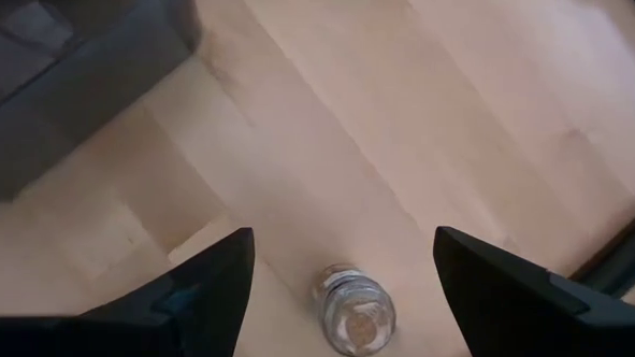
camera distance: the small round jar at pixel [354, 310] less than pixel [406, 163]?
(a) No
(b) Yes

(b)

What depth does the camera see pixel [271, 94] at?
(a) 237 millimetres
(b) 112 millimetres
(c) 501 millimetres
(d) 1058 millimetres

(a)

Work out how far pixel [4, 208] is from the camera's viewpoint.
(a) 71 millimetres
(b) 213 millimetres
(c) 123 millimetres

(b)

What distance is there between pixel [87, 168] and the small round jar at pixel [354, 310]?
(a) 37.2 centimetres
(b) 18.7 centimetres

(b)

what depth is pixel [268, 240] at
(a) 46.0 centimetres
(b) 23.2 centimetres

(b)

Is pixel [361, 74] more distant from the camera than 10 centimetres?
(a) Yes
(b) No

(a)

